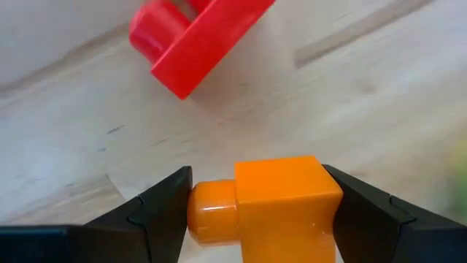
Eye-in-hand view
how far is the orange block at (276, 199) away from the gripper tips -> 27 mm.
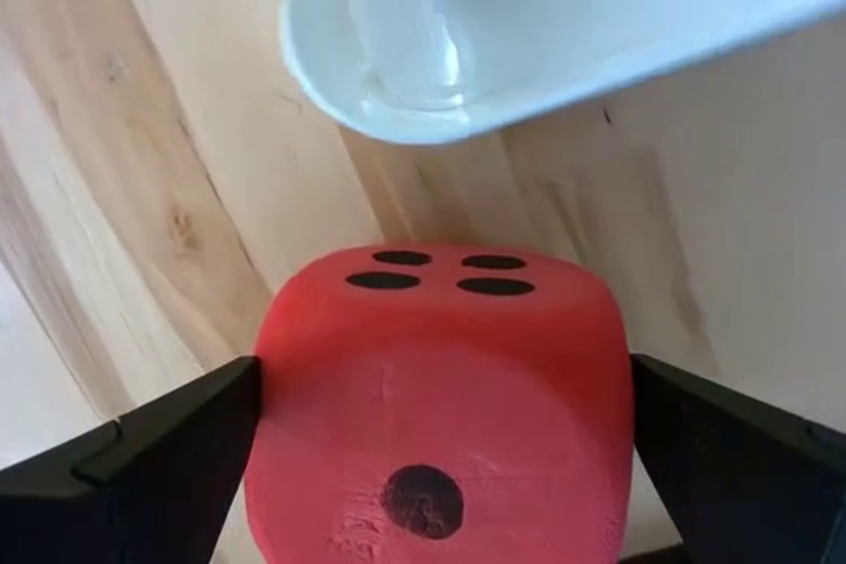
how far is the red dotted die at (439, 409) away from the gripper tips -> 15 mm.
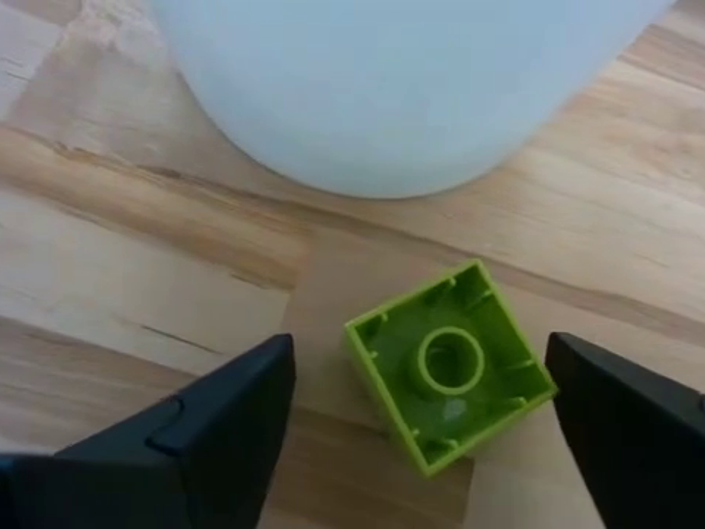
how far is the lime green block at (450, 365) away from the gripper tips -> 9 mm.
